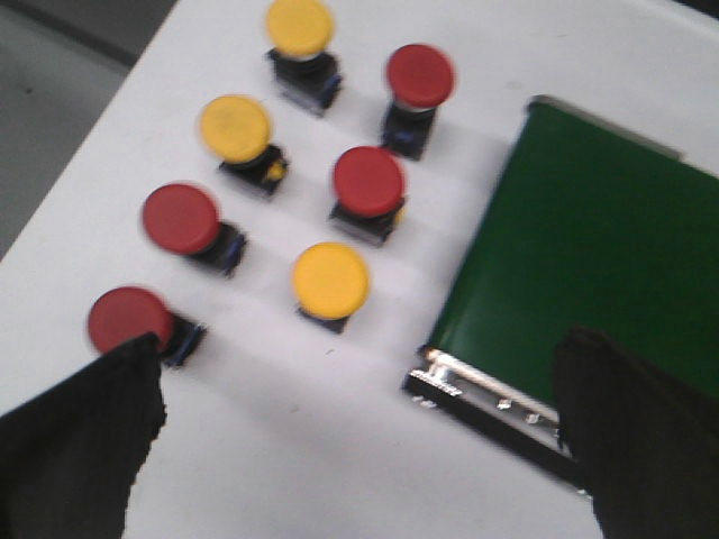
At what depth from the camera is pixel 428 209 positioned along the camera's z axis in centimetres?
35.0

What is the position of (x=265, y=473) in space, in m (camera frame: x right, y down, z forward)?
(-0.053, 0.128, 0.310)

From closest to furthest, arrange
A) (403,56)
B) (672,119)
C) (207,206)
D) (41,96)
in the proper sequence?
(207,206) → (403,56) → (672,119) → (41,96)

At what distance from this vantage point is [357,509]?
1.005 feet

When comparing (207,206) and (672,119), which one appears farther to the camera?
(672,119)

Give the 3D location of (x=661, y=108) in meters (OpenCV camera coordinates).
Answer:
(0.202, -0.091, 0.373)

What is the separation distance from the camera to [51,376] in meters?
0.320

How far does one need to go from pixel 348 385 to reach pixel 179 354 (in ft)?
0.318

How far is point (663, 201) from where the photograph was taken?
0.927ft

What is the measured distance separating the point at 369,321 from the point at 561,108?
0.161 metres

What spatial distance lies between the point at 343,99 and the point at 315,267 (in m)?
0.152

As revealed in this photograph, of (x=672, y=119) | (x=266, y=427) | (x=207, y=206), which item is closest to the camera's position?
(x=207, y=206)

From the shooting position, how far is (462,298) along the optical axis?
268mm

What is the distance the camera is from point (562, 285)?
270 mm

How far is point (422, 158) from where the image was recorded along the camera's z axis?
359mm

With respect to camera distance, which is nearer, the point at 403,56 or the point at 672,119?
the point at 403,56

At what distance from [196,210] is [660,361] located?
0.233m

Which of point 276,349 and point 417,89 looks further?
point 276,349

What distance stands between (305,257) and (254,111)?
0.269ft

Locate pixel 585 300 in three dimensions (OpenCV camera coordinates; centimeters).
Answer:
(10.9, 2.7, 26.9)

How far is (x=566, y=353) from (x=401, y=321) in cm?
23.1

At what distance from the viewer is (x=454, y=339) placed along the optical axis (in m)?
0.261

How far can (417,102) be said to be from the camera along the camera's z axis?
0.947 ft
